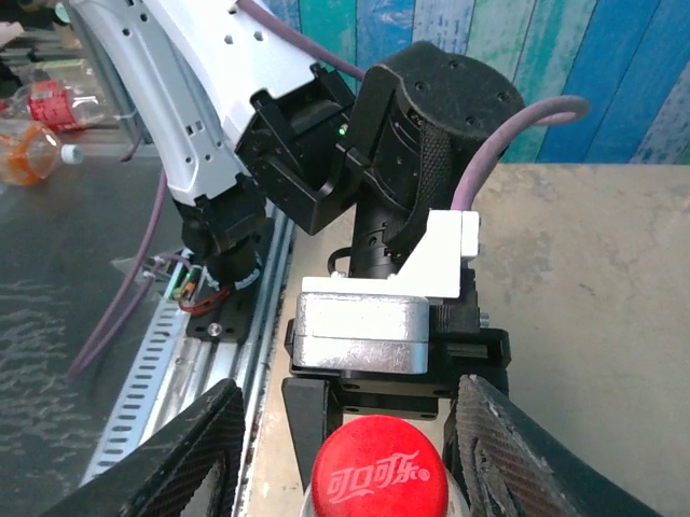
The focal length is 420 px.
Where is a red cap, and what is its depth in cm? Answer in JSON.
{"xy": [377, 467], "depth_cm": 8.7}
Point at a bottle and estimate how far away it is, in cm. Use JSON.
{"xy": [32, 151], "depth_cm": 66.4}
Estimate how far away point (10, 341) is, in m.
0.481
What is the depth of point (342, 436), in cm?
9.3
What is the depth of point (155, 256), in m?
0.561
